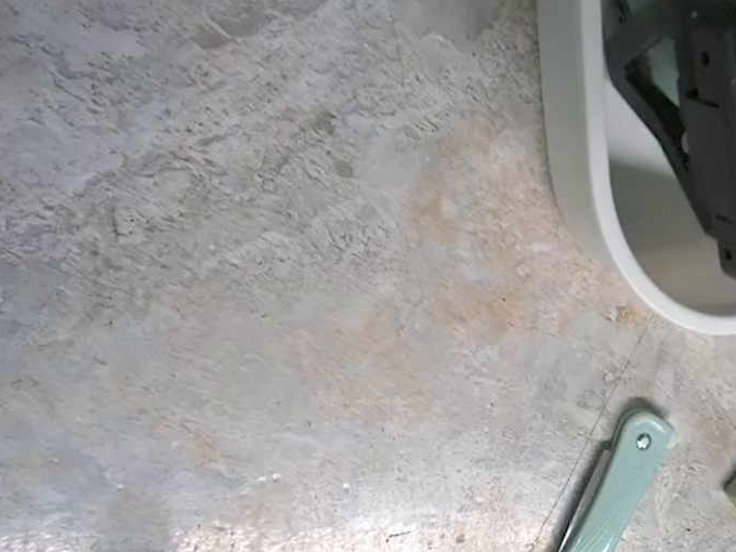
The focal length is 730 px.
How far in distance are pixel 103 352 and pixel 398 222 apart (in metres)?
0.093

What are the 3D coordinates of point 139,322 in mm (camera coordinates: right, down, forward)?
(-63, 15, 245)

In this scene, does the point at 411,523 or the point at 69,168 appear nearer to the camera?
the point at 69,168

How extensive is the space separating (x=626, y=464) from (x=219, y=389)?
0.147 meters

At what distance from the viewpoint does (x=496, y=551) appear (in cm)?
27.0

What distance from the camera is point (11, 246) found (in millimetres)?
238

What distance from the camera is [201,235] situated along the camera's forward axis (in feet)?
0.802

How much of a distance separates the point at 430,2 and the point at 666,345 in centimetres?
13.9

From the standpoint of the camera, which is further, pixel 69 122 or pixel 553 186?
pixel 553 186

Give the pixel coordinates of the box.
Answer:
(576,110)

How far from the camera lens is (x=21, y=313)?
0.790 ft

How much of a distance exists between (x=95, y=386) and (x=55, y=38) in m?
0.087

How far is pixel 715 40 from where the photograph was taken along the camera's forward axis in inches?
6.32

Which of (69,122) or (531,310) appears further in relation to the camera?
(531,310)

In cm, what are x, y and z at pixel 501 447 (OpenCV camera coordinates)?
(4.8, 5.9, 26.6)

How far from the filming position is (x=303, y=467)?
256 millimetres

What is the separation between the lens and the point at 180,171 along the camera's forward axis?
0.242 meters

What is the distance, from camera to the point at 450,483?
0.867 ft
